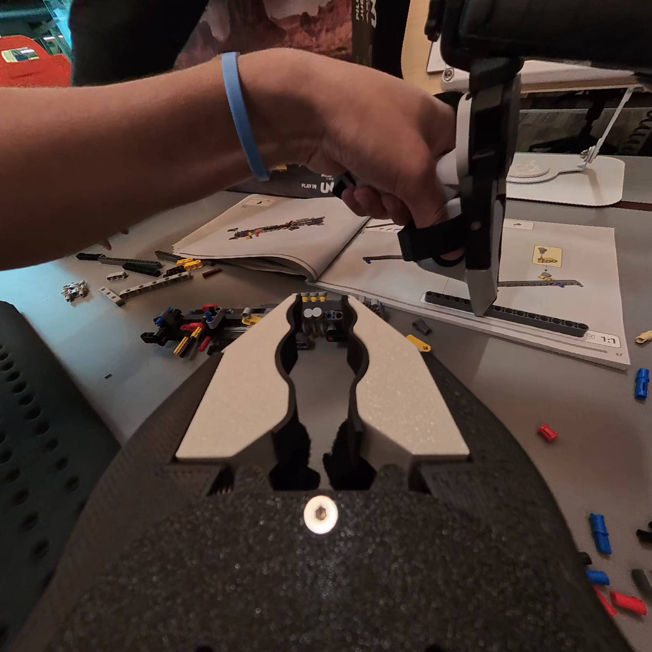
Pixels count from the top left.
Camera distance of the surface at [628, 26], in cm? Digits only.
10.7

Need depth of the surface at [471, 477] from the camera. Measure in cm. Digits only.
5.9

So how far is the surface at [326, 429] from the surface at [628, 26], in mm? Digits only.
240

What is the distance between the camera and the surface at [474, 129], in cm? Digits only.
13.9

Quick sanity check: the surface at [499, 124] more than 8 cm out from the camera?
yes

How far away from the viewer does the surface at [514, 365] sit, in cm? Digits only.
20.5

